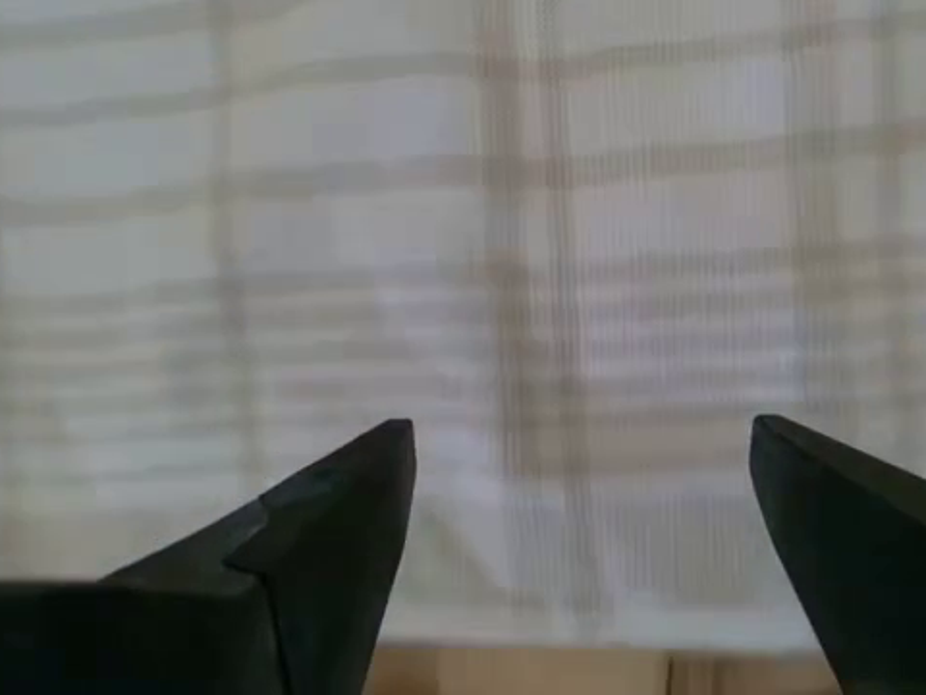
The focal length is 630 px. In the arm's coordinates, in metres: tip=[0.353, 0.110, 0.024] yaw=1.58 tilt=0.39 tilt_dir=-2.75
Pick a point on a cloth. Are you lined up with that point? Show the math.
Cloth: at (573, 230)
Going straight down, the gripper lands at: (595, 436)
Offset right in the image ≈ -0.005 m
Offset up in the image ≈ 0.044 m
Image right, in the arm's axes = (cos(yaw), sin(yaw)) = (cos(1.58), sin(1.58)) = (-0.009, 1.000)
Image up, in the arm's axes = (-sin(yaw), cos(yaw)) = (-1.000, -0.009)
Move = offset right × image right + offset up × image up = -0.005 × (-0.009, 1.000) + 0.044 × (-1.000, -0.009) = (-0.044, -0.005) m
Goal = tip + move = (0.353, 0.110) + (-0.044, -0.005) = (0.309, 0.105) m
Length of the move = √((-0.044)² + (-0.005)²) = 0.044 m
Lined up (within 0.02 m)? 0.044 ≥ 0.02, so no
